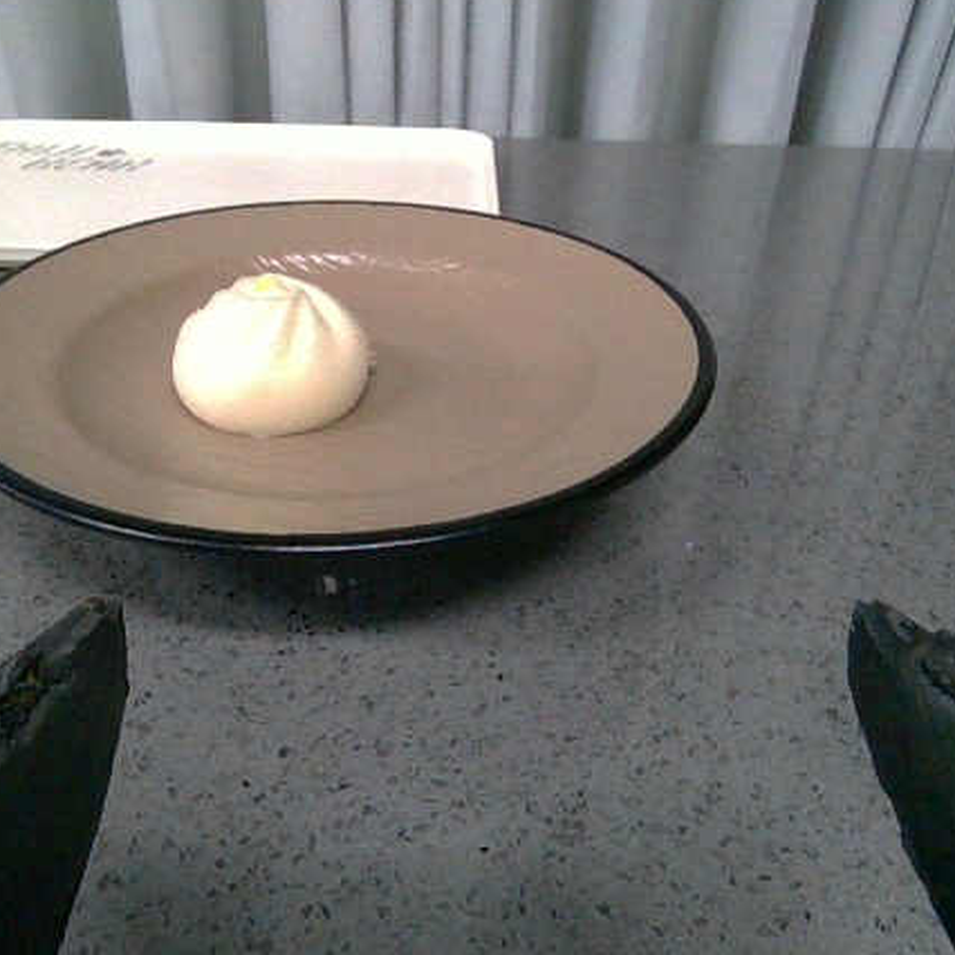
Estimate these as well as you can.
### Does 0.3 metres of forward motion undershoot the plate at (x=541, y=371), in terms of where the gripper's fingertips end up? True or false?
False.

### In the frame, are the jaws right or left of the plate at (x=541, y=371)?
left

